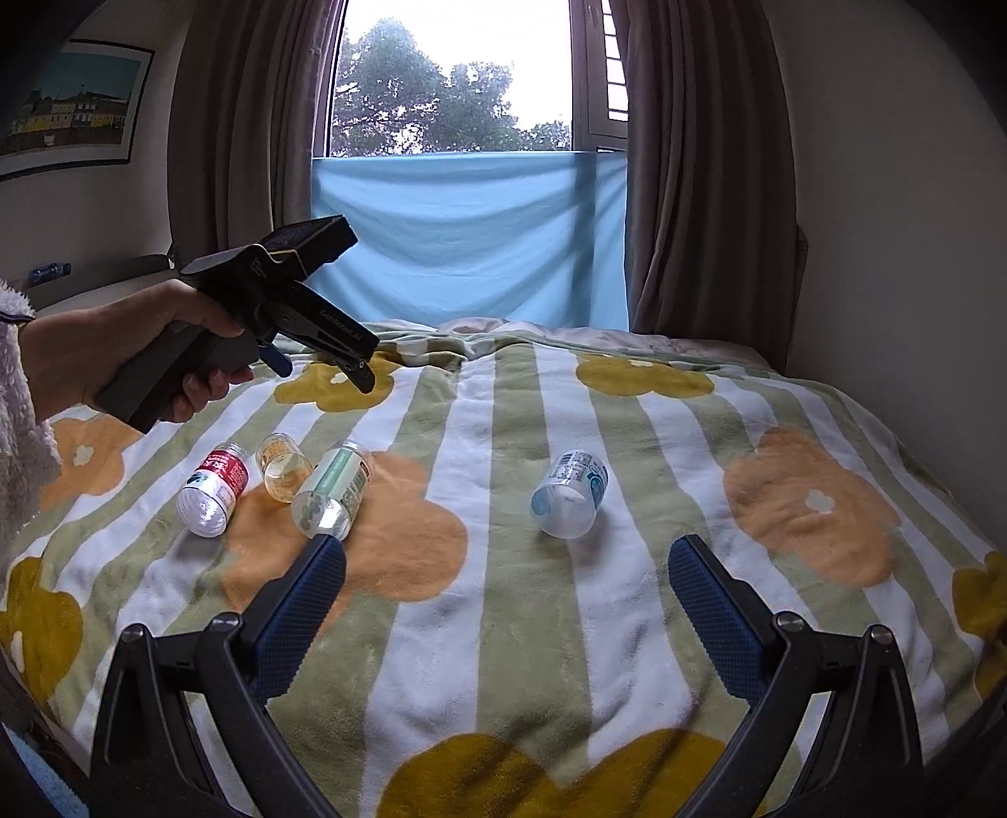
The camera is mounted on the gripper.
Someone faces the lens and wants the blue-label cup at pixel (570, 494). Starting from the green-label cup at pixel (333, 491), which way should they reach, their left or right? left
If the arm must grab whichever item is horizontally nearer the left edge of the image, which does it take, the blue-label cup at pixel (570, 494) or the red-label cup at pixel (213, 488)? the red-label cup
